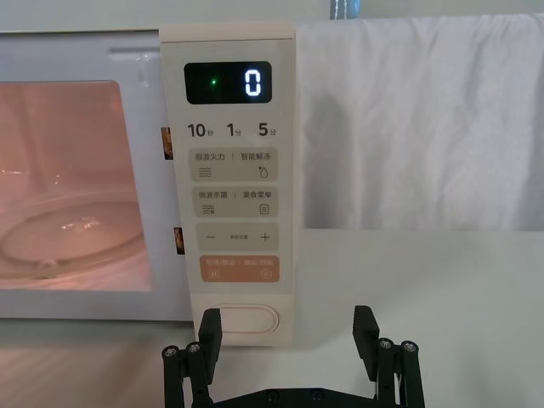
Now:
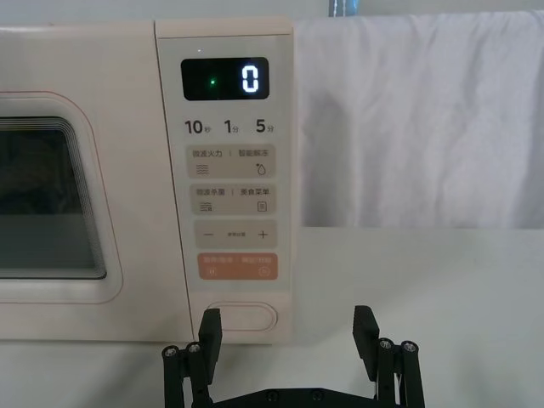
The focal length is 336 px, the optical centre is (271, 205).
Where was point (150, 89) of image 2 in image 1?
[154, 93]
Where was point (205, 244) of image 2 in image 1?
[207, 246]
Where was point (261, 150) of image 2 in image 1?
[263, 154]
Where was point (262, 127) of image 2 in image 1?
[264, 131]
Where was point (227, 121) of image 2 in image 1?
[230, 125]
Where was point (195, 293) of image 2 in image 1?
[197, 295]
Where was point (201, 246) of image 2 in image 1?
[204, 249]
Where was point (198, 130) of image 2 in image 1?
[201, 133]
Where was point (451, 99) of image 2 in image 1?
[452, 101]
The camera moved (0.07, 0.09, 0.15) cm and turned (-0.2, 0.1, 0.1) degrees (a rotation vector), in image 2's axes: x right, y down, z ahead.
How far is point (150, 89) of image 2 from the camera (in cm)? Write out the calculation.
Same point in image 1: (154, 93)
Lens distortion: small
Without the rotation = (154, 93) rotated by (0.2, -0.1, -0.1) degrees = (153, 92)
Shift in x = 153 - 150 = 3 px, too small to triangulate
Depth by eye ~ 20.3 cm
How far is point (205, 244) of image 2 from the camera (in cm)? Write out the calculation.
Same point in image 1: (207, 246)
Lens distortion: small
Without the rotation = (207, 246) rotated by (0.2, -0.1, -0.1) degrees = (206, 245)
Shift in x = 206 - 205 = 1 px, too small to triangulate
Depth by eye ~ 24.0 cm
